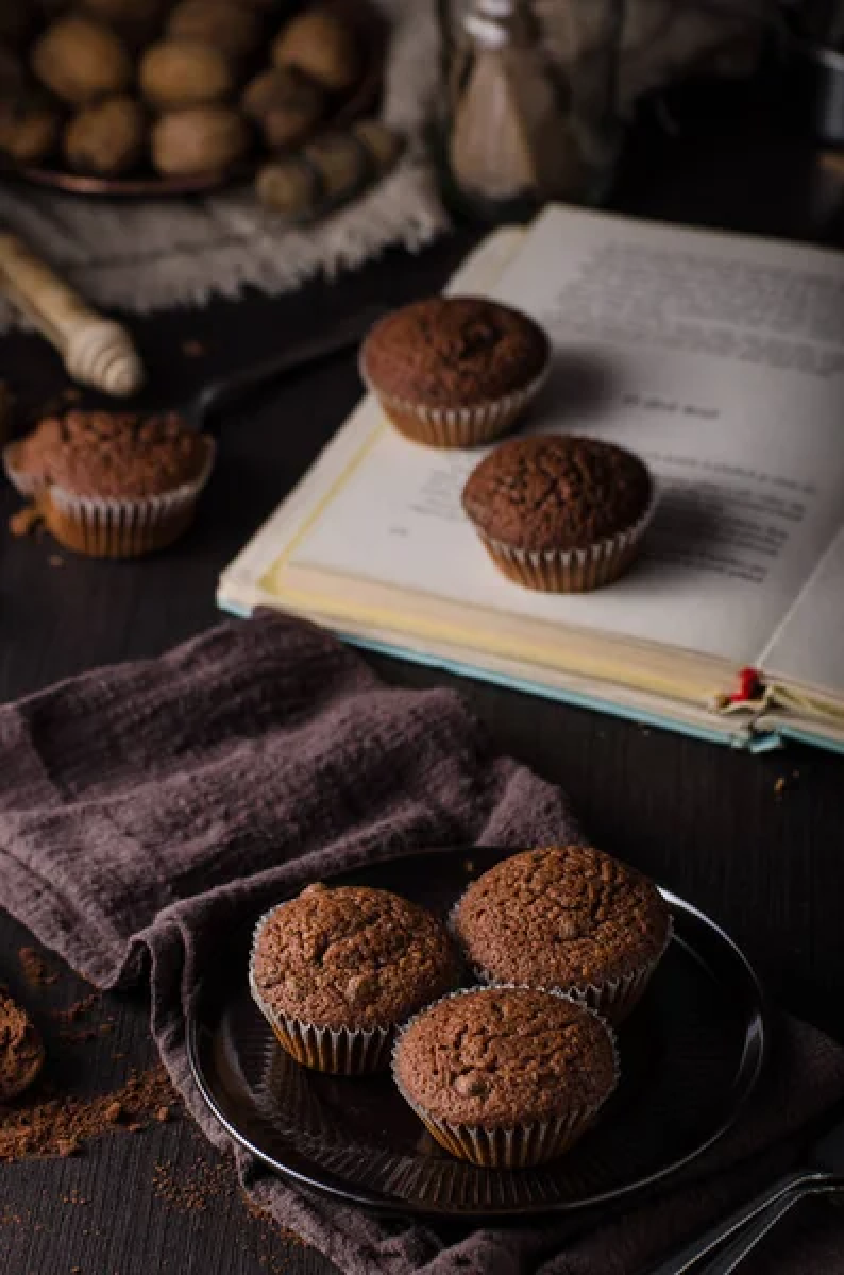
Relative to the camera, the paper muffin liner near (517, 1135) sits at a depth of 859 mm.
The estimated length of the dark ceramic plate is 166 mm.
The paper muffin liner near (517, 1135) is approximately 56 mm in width.
